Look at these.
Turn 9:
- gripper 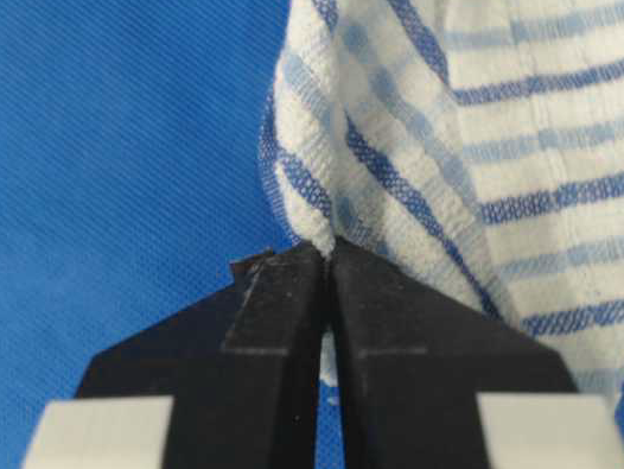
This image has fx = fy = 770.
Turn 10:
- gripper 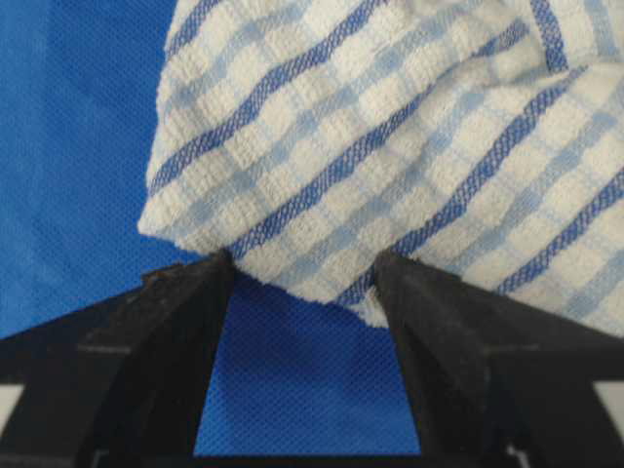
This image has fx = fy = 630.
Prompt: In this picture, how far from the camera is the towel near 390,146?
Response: That's 15.9 cm.

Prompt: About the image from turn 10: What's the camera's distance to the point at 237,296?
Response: I'd say 16.8 cm.

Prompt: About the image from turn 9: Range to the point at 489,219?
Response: It's 17.4 cm away.

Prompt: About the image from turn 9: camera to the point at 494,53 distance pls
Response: Approximately 17.6 cm.

